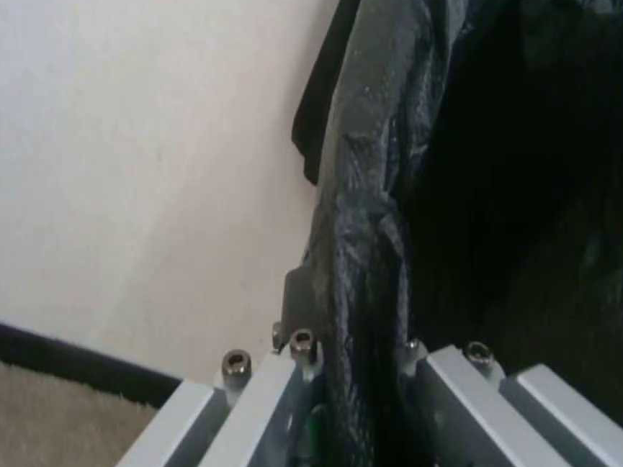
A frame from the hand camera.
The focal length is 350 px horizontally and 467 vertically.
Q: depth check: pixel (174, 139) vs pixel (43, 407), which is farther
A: Pixel (43, 407)
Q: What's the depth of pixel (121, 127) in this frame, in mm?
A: 348 millimetres
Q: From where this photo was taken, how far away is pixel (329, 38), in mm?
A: 297 millimetres
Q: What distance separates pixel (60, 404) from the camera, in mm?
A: 489 millimetres
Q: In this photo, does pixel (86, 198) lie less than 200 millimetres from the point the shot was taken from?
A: No
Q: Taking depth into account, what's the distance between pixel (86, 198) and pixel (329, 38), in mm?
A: 296 millimetres
